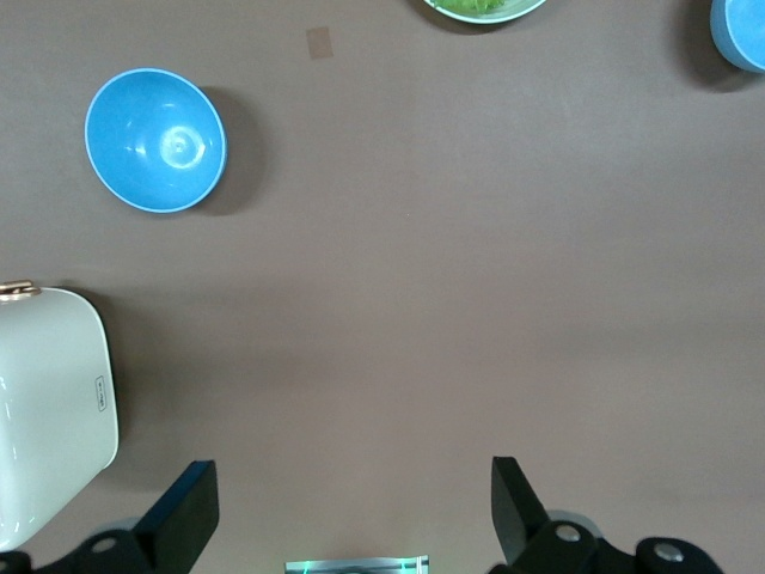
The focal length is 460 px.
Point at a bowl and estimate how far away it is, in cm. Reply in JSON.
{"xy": [155, 134], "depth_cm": 48.5}
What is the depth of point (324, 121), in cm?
49.7
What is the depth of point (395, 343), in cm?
55.4
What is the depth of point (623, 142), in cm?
50.9
